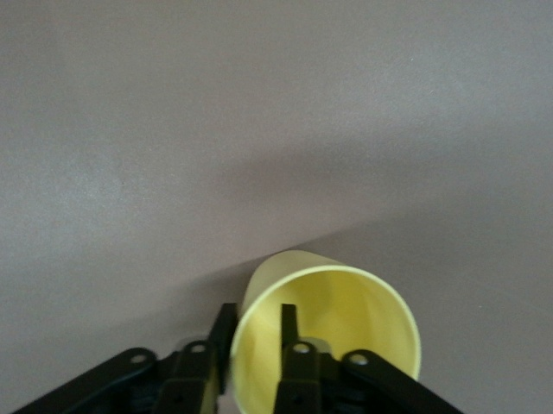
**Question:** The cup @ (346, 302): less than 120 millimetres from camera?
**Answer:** no

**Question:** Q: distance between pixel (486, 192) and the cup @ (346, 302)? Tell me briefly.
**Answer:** The distance is about 124 millimetres.

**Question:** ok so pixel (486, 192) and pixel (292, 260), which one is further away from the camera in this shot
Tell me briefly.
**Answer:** Farther: pixel (486, 192)

